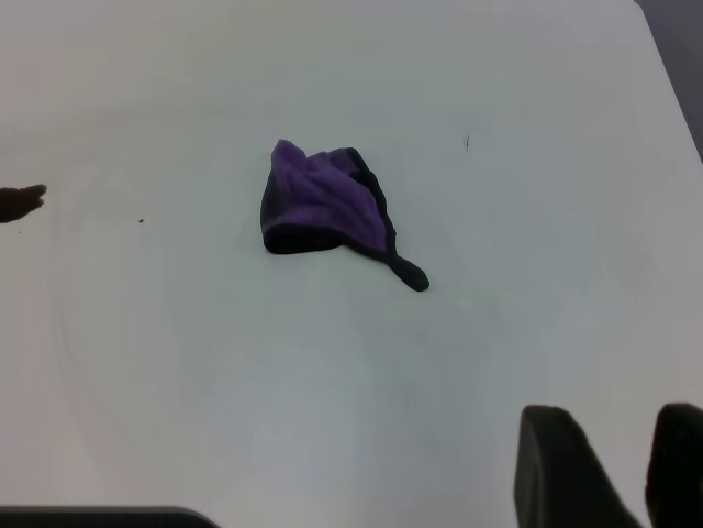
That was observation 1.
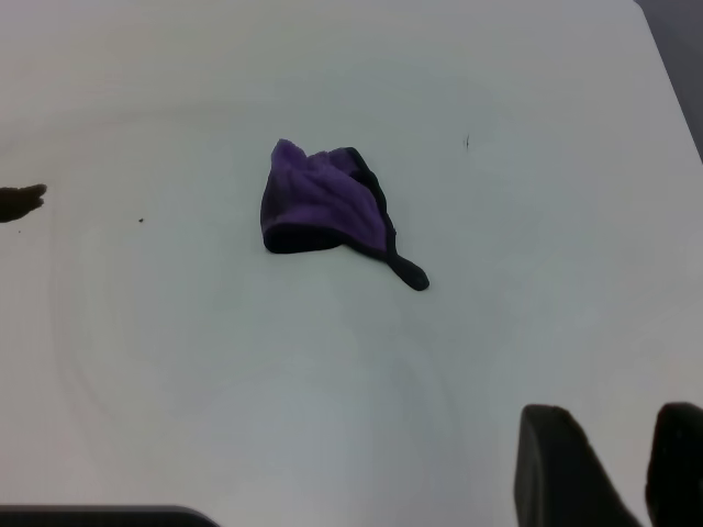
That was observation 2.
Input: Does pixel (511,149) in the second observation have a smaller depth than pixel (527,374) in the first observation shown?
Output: no
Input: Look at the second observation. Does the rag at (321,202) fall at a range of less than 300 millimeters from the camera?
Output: no
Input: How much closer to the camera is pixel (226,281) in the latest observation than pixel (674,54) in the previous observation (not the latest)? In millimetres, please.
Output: 253 millimeters
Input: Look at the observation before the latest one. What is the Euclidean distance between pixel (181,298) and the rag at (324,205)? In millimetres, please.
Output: 141 millimeters
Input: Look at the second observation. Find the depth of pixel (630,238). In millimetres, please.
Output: 577 millimeters
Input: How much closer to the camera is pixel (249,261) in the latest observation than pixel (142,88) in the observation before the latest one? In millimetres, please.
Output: 113 millimeters
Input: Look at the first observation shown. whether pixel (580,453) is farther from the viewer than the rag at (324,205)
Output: no
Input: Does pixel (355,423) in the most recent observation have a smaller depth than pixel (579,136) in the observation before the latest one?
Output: yes
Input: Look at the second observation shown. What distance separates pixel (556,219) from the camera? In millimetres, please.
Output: 587 millimeters
